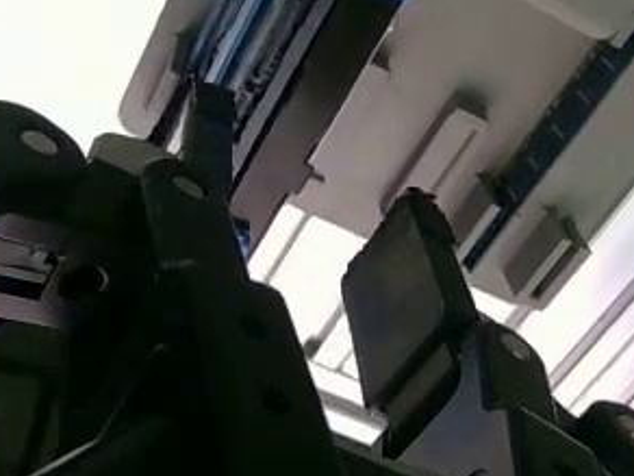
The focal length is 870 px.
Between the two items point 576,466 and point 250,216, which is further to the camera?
point 250,216

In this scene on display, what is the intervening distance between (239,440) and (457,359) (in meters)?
0.055

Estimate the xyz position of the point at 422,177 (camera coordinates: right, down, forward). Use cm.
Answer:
(4.3, -2.5, 36.2)

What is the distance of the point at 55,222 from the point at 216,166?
0.099 feet

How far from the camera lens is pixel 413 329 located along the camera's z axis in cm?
13.2

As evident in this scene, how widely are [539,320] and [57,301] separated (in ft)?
1.153

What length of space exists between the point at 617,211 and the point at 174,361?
34.3 centimetres

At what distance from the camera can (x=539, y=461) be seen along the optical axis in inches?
3.67

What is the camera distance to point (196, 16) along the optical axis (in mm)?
330

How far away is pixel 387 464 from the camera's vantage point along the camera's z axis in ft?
0.305

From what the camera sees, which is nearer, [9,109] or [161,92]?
[9,109]

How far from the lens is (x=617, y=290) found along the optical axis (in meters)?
0.419

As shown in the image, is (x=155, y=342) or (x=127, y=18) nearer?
(x=155, y=342)

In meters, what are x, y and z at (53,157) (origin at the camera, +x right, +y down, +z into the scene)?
(-0.032, -0.010, 0.103)

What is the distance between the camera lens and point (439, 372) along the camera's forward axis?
12.3 cm

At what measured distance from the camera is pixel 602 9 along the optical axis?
196 mm

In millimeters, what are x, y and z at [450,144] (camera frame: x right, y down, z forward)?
(53, -38, 355)

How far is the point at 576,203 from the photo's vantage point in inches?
15.11

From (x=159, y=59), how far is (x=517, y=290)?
0.181m

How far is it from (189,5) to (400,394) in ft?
0.776

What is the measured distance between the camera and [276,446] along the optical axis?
76mm

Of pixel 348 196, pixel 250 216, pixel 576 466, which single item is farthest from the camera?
pixel 348 196

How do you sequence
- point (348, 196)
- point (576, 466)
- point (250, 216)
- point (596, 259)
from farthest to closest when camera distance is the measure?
1. point (596, 259)
2. point (348, 196)
3. point (250, 216)
4. point (576, 466)
